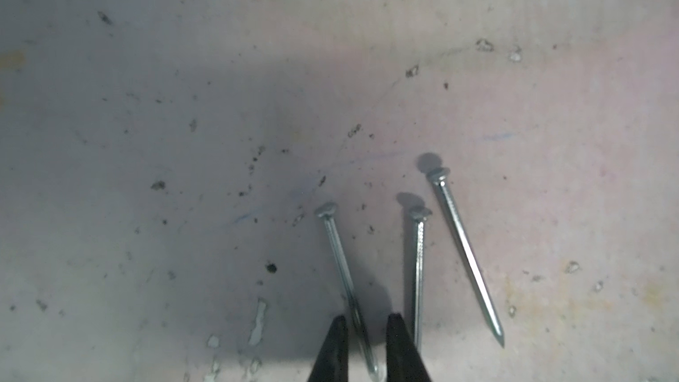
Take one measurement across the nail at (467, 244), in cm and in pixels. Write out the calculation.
Real size ≈ 5.6 cm
Opposite edges: (436, 168), (503, 331)
Size in pixels = sqrt((503 - 436)^2 + (331 - 168)^2) = 176 px
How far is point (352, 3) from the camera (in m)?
0.081
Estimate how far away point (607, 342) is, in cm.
9.8
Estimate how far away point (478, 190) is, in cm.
8.9
